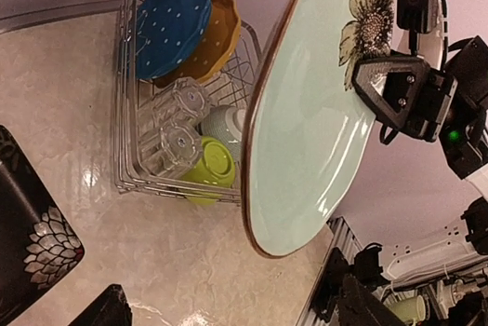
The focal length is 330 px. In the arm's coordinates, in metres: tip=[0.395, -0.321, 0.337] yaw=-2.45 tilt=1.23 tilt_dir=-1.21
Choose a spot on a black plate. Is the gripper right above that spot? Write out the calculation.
Black plate: at (3, 243)
Going straight down, the gripper lands at: (38, 316)
Offset right in the image ≈ -0.058 m
Offset up in the image ≈ 0.069 m
Image right, in the arm's axes = (cos(yaw), sin(yaw)) = (cos(-2.45), sin(-2.45)) = (-0.770, -0.638)
Image up, in the arm's axes = (-sin(yaw), cos(yaw)) = (0.638, -0.770)
Move = offset right × image right + offset up × image up = -0.058 × (-0.770, -0.638) + 0.069 × (0.638, -0.770) = (0.089, -0.016) m
Target = tip + move = (0.395, -0.321) + (0.089, -0.016) = (0.484, -0.337) m
Distance to move = √(0.089² + (-0.016)²) = 0.090 m
Lined up (within 0.02 m)? 0.090 ≥ 0.02, so no
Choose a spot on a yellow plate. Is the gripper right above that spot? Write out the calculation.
Yellow plate: at (218, 43)
Going straight down, the gripper lands at: (38, 316)
Offset right in the image ≈ 0.122 m
Offset up in the image ≈ 0.392 m
Image right, in the arm's axes = (cos(yaw), sin(yaw)) = (cos(-2.45), sin(-2.45)) = (-0.770, -0.638)
Image up, in the arm's axes = (-sin(yaw), cos(yaw)) = (0.638, -0.770)
Move = offset right × image right + offset up × image up = 0.122 × (-0.770, -0.638) + 0.392 × (0.638, -0.770) = (0.156, -0.380) m
Target = tip + move = (0.395, -0.321) + (0.156, -0.380) = (0.551, -0.701) m
Distance to move = √(0.156² + (-0.380)²) = 0.411 m
Lined up (within 0.02 m)? 0.411 ≥ 0.02, so no
